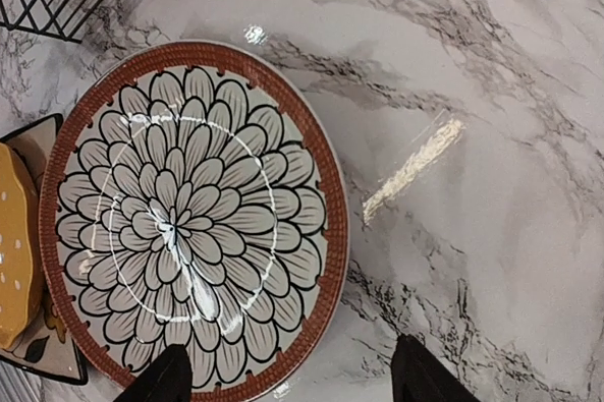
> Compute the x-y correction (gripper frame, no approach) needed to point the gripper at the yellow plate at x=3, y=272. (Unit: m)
0.250 m to the left and 0.087 m down
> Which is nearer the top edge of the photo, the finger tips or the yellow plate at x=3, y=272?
the yellow plate at x=3, y=272
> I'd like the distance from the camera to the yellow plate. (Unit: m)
0.234 m
